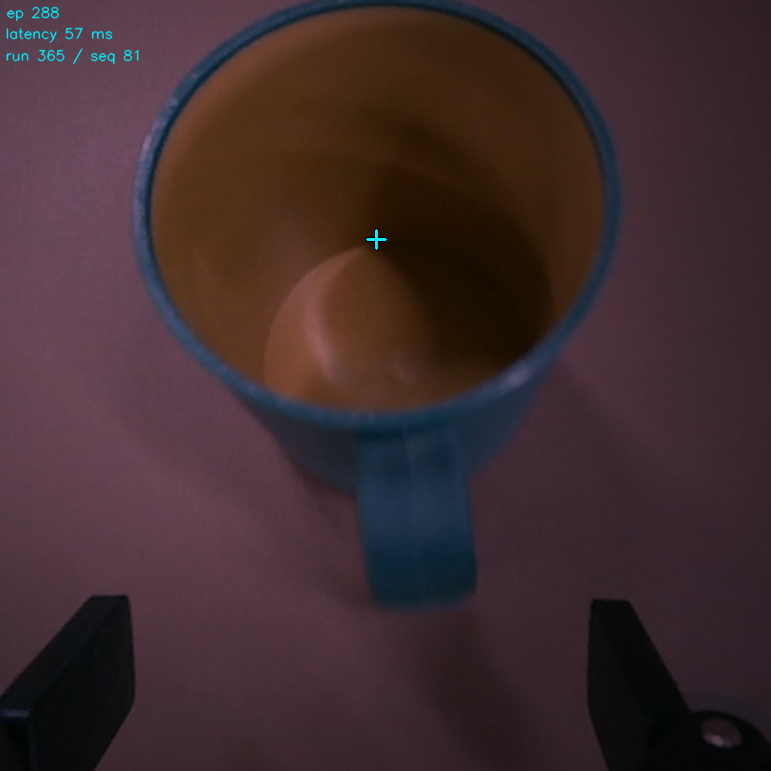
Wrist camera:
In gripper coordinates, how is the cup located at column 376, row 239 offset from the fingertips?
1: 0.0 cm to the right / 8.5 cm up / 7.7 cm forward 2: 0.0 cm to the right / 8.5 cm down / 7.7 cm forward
1: 0.0 cm to the right / 8.5 cm up / 7.7 cm forward
